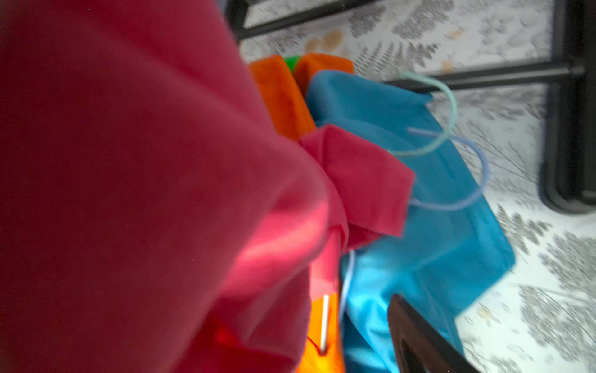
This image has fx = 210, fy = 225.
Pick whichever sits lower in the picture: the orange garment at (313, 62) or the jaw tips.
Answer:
the jaw tips
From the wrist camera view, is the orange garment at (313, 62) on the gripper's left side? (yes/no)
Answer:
no
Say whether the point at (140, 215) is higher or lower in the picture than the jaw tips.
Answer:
higher
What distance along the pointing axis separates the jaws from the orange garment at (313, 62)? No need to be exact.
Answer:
9 in
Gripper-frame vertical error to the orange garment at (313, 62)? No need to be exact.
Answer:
4 in up
